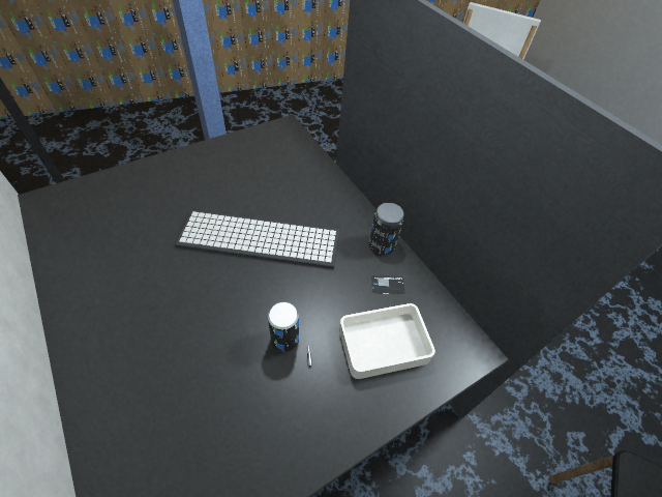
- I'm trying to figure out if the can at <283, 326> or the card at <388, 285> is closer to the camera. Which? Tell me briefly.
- The can.
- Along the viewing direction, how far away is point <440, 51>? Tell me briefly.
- The camera is 41.6 inches from point <440, 51>.
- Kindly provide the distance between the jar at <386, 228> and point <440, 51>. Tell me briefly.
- Estimated: 19.4 inches.
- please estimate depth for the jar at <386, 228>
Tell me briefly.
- I'd estimate 40.3 inches.
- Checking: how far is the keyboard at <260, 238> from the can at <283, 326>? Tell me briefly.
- Estimated: 13.6 inches.
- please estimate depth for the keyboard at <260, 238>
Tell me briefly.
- 43.5 inches, roughly.
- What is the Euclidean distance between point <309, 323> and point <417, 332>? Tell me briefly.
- My estimate is 10.3 inches.
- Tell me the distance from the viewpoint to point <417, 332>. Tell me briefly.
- Somewhere near 38.3 inches.
